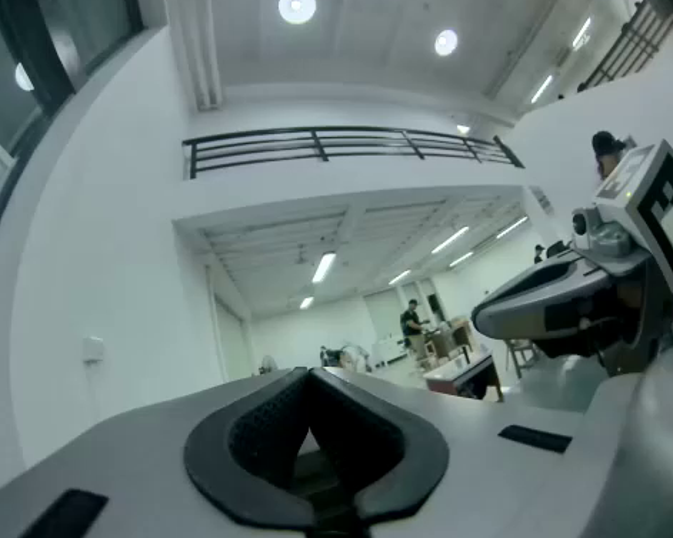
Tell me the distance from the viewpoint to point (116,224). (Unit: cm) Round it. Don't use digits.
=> Seventy-three centimetres.
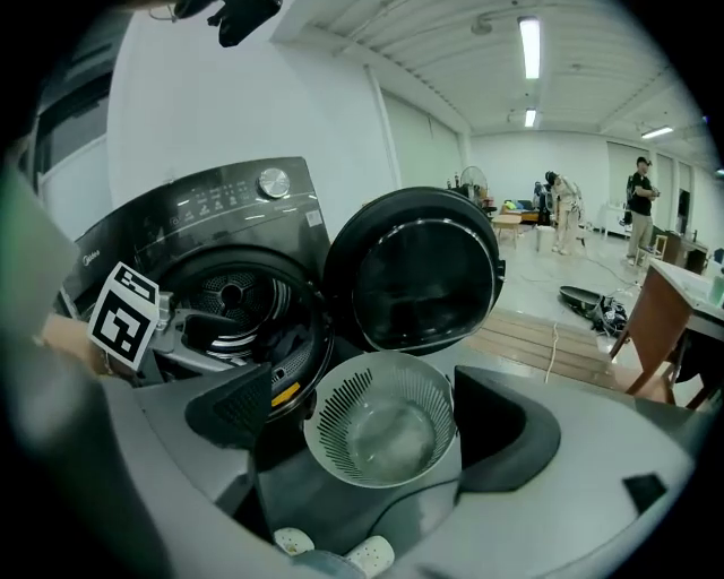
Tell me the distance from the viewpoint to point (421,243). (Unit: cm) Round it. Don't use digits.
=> Thirty-two centimetres.
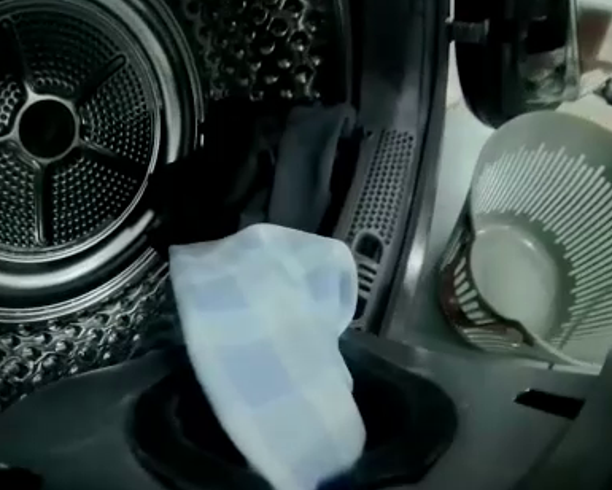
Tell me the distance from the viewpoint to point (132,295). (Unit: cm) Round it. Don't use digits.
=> Thirty-seven centimetres.
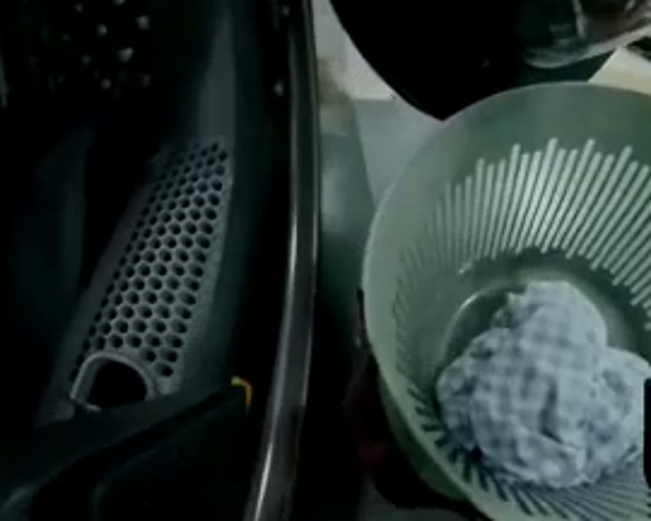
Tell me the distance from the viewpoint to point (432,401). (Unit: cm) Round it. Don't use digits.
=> Forty-one centimetres.
